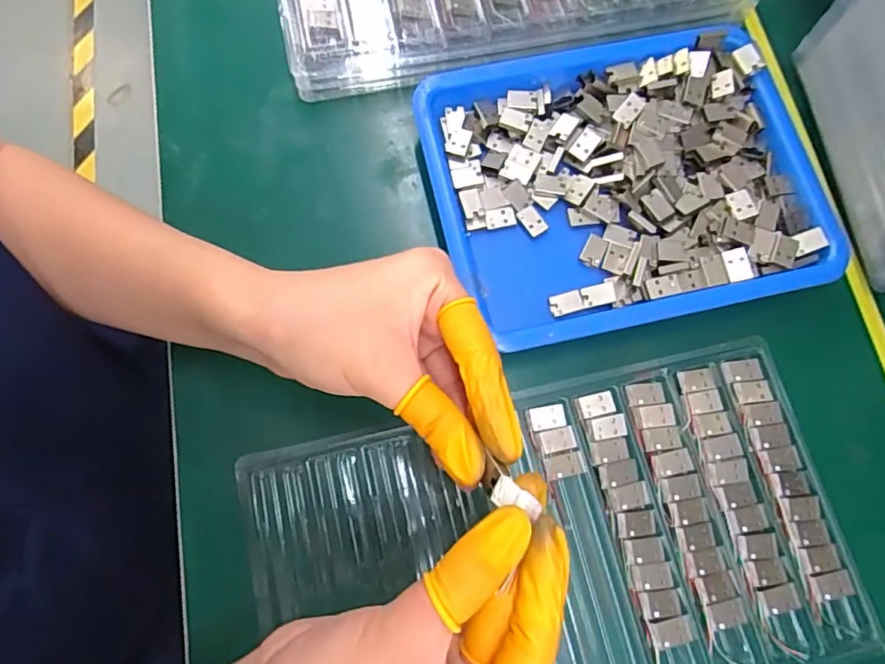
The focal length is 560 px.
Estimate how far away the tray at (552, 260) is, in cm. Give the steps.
Edge pixels: (439, 224), (801, 143)
Physical size ≈ 21.4 cm
Size in the image = sqrt((801 - 439)^2 + (224 - 143)^2) = 371 px
Distance from the camera = focal length * physical size / size in the image = 560 * 21.4 / 371 = 32.3 cm
